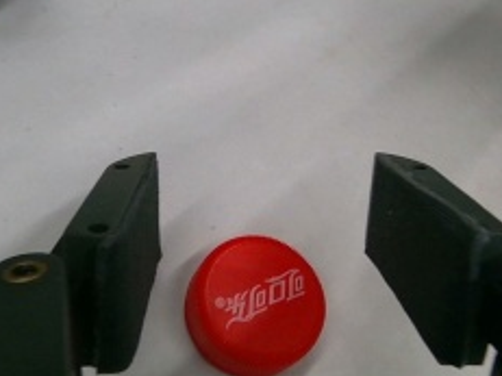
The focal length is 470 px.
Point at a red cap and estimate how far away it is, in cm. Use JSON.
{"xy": [257, 305], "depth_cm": 10.5}
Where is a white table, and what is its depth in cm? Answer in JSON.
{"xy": [316, 66], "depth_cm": 16.0}
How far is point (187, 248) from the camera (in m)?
0.12
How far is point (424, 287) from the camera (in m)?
0.08
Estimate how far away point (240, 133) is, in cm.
13.9
